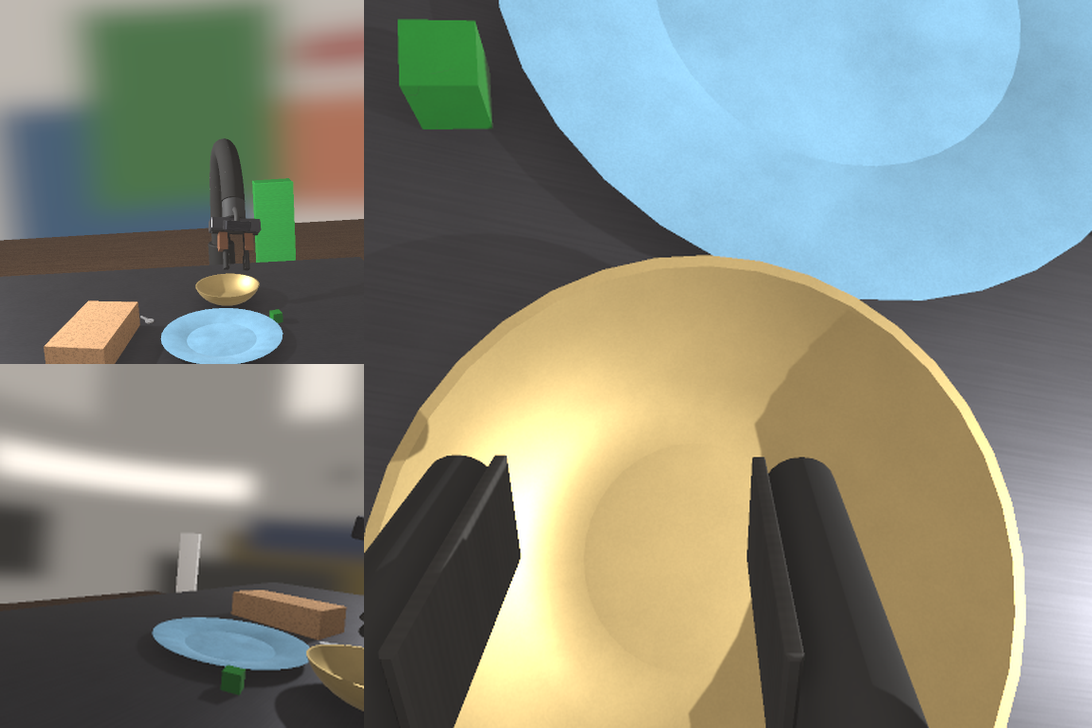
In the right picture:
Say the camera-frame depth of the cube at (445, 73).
Roughly 16.7 centimeters
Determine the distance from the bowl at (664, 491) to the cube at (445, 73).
Roughly 14.1 centimeters
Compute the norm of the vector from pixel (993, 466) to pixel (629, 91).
Roughly 16.0 centimeters
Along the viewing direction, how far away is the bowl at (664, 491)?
Roughly 17.5 centimeters
